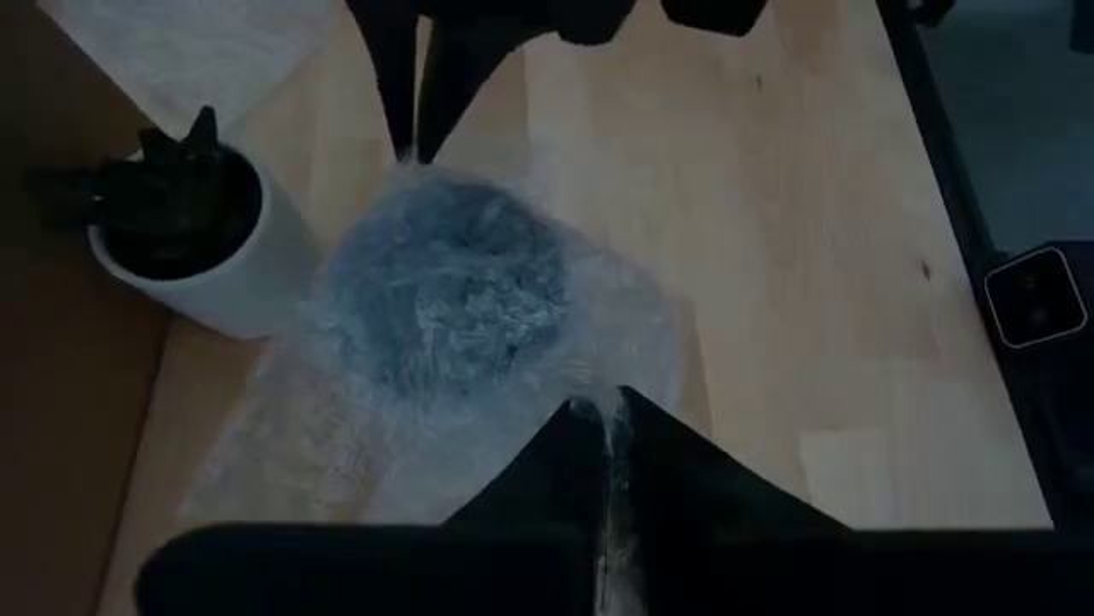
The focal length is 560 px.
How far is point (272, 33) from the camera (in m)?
0.355
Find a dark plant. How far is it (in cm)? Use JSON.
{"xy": [173, 202], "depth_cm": 22.2}
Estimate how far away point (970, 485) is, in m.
0.271
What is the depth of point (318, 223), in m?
0.310
